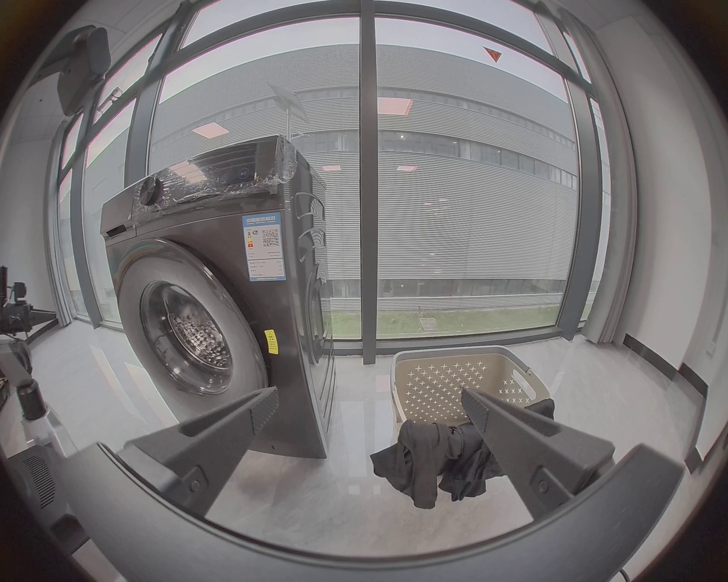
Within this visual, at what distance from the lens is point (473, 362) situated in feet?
1.730

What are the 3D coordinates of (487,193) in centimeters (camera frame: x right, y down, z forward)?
(63.8, -50.6, 84.9)

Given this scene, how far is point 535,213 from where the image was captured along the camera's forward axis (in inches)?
34.53

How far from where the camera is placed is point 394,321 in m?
1.070

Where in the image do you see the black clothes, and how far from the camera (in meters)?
(440, 458), 0.266 meters

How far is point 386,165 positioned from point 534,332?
1.418m

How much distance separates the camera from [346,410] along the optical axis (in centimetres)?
70.5

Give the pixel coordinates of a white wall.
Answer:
[667, 249]

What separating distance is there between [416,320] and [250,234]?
3.147 feet

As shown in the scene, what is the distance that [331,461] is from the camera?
50.0cm

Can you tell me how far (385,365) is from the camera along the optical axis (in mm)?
972

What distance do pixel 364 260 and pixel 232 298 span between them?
22.91 inches

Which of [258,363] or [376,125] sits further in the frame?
[376,125]

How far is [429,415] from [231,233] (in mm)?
766

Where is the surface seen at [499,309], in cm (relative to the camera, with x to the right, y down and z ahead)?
(84.1, 11.1, 107.3)

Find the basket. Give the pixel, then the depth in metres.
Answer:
(463, 379), 0.545 metres

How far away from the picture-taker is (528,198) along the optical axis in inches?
33.47

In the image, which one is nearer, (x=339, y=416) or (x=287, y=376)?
(x=287, y=376)

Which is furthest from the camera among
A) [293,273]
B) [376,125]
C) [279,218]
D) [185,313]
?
[376,125]

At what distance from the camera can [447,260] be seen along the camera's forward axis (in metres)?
0.965
